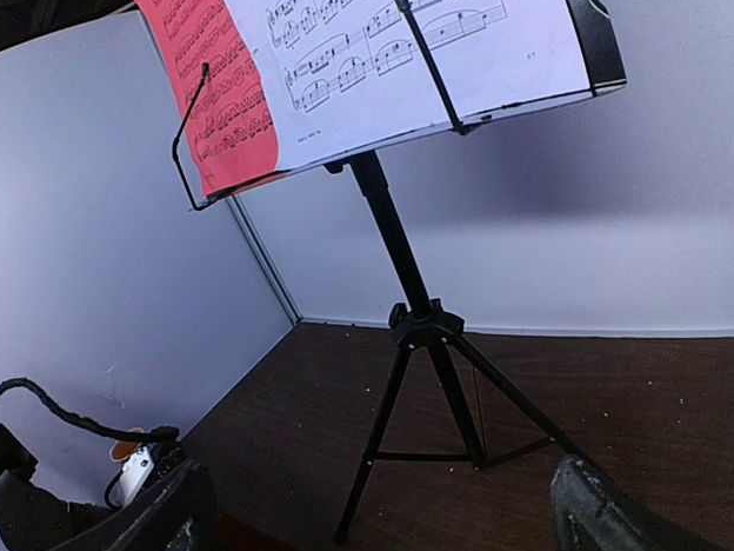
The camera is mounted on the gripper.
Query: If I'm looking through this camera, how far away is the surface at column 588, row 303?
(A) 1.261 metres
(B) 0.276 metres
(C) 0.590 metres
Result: (C) 0.590 metres
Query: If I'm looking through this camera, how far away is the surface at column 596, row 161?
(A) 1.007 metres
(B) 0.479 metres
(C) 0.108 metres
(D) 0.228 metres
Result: (B) 0.479 metres
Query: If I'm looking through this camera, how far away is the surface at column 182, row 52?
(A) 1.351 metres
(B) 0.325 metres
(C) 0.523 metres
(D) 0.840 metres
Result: (B) 0.325 metres
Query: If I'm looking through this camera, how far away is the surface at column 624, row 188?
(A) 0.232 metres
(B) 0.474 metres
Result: (B) 0.474 metres
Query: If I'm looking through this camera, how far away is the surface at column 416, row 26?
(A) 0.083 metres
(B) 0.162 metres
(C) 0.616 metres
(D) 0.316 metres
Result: (B) 0.162 metres
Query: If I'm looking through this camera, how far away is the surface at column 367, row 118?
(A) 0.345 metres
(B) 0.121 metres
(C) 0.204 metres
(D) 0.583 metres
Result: (C) 0.204 metres
